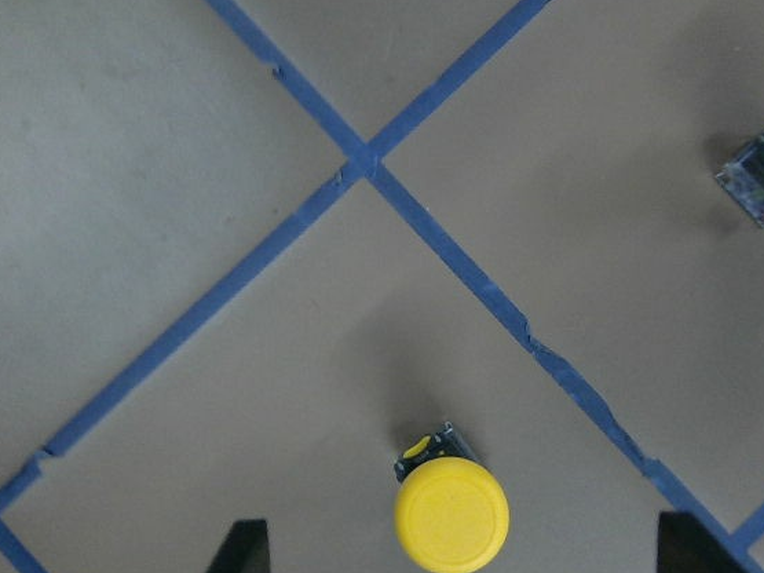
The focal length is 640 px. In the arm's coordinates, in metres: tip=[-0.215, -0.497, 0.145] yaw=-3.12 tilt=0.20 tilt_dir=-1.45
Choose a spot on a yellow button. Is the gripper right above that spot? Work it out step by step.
Yellow button: pixel (450, 518)
Going straight down, the gripper lands at: (449, 474)
Error right in the picture: about 0.001 m
Error up in the picture: about -0.016 m
Picture right, in the arm's axes = (cos(yaw), sin(yaw)) = (cos(-3.12), sin(-3.12)) = (-1.000, -0.022)
Picture up, in the arm's axes = (-sin(yaw), cos(yaw)) = (0.022, -1.000)
Move = error right * picture right + error up * picture up = 0.001 * (-1.000, -0.022) + (-0.016) * (0.022, -1.000) = (-0.001, 0.016) m
Goal = tip + move = (-0.215, -0.497) + (-0.001, 0.016) = (-0.216, -0.481) m
Length of the move = sqrt((-0.001)^2 + 0.016^2) = 0.016 m
Lined up (within 0.02 m)? 0.016 < 0.02, so yes
